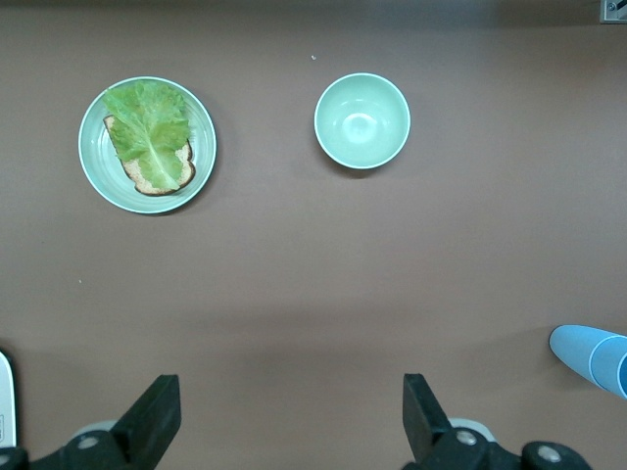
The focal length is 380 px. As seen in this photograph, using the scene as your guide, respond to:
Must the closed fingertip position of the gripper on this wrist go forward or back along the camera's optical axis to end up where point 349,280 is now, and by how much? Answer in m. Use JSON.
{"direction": "forward", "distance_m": 0.428}

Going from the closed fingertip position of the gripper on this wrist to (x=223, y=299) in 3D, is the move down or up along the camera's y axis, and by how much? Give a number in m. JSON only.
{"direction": "down", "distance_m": 0.030}

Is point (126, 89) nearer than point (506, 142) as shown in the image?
Yes

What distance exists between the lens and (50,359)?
582 mm

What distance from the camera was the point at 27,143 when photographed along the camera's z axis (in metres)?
0.571

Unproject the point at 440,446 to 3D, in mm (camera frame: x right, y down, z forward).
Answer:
(34, 56, 102)

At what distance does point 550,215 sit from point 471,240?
13.3cm

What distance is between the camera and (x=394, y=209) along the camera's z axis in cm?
59.1

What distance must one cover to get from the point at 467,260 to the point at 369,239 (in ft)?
0.523

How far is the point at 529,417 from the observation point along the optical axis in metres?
0.608

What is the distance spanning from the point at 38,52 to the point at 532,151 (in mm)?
774

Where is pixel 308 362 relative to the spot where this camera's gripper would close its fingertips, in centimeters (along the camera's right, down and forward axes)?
(-0.3, 13.1, 42.9)

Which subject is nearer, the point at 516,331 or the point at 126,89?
the point at 126,89

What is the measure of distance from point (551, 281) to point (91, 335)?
72.8 centimetres

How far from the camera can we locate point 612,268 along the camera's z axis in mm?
605

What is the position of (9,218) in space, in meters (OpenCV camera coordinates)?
(-0.469, -0.031, 0.574)

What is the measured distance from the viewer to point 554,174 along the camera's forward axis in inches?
23.52

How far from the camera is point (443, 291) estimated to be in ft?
1.958

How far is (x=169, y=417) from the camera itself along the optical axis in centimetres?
14.1

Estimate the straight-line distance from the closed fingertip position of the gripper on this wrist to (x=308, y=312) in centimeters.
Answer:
43.0

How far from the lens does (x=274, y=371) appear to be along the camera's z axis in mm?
593

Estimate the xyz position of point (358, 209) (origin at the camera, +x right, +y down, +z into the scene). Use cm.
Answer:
(6.4, -4.7, 58.9)

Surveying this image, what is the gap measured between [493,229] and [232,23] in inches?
20.25

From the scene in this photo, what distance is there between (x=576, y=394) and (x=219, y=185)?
660 millimetres
